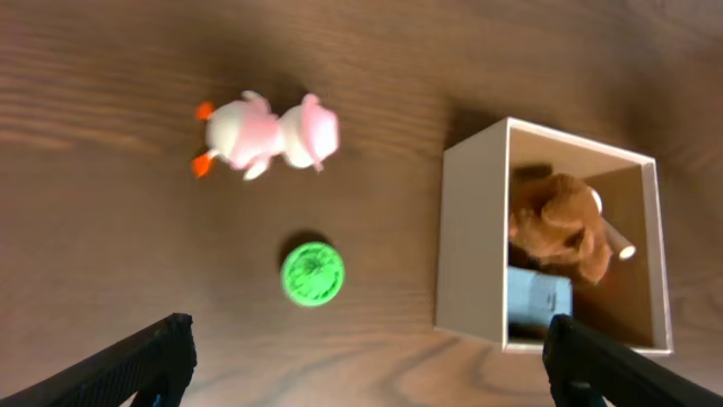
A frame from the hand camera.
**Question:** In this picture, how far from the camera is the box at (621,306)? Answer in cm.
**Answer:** Maybe 36.6 centimetres.

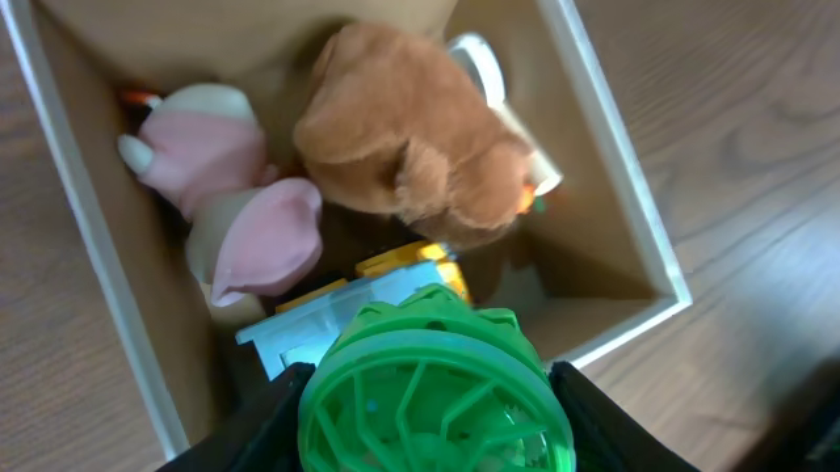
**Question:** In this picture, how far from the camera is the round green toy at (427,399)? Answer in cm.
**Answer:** Maybe 7.4 centimetres.

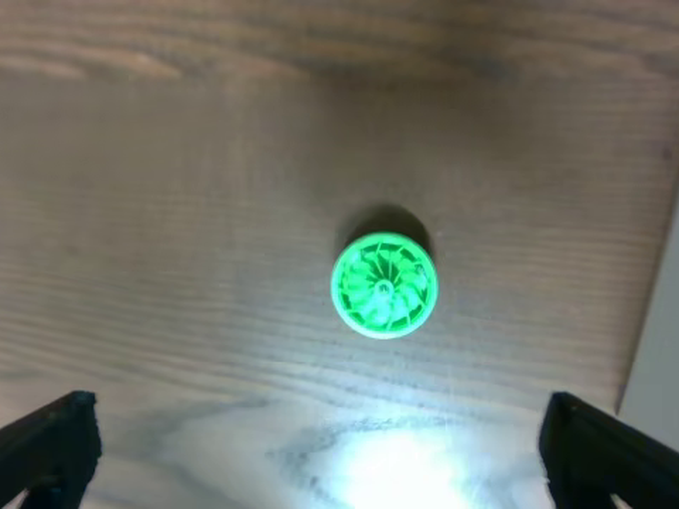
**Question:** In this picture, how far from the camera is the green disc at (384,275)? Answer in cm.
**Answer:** Maybe 22.4 centimetres.

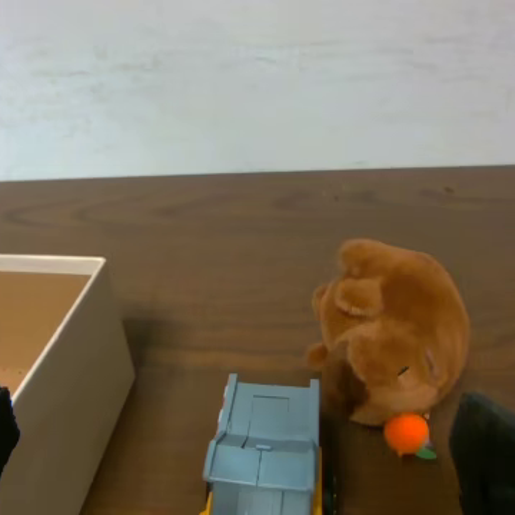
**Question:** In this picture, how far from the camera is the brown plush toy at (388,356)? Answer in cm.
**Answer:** Maybe 24.5 centimetres.

